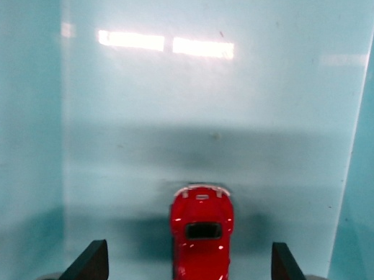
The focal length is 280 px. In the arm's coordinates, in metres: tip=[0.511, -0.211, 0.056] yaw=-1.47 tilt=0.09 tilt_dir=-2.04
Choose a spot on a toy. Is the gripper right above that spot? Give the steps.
Toy: pixel (187, 262)
Spot straight below the gripper: (191, 234)
Gap right in the image ≈ -0.003 m
Gap up in the image ≈ -0.023 m
Image right, in the arm's axes = (cos(yaw), sin(yaw)) = (cos(-1.47), sin(-1.47)) = (0.101, -0.995)
Image up, in the arm's axes = (-sin(yaw), cos(yaw)) = (0.995, 0.101)
Move = gap right × image right + gap up × image up = -0.003 × (0.101, -0.995) + (-0.023) × (0.995, 0.101) = (-0.023, 0.001) m
Goal = tip + move = (0.511, -0.211) + (-0.023, 0.001) = (0.488, -0.210) m
Length of the move = √((-0.023)² + 0.001²) = 0.023 m
Lined up (within 0.02 m)? 0.023 ≥ 0.02, so no
